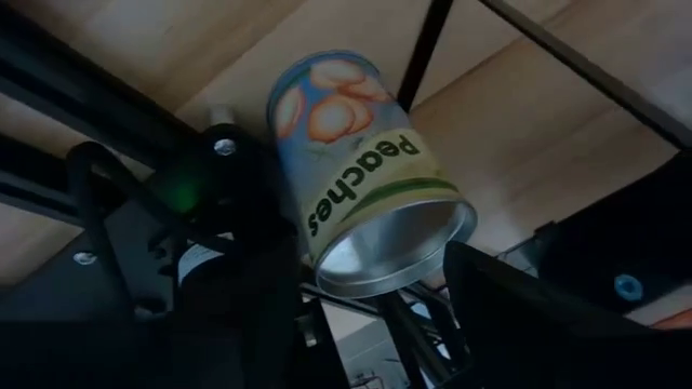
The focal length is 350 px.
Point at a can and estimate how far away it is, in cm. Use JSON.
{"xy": [383, 209], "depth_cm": 11.6}
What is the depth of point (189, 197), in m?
0.183
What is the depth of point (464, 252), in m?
0.095
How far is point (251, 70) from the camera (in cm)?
16.9
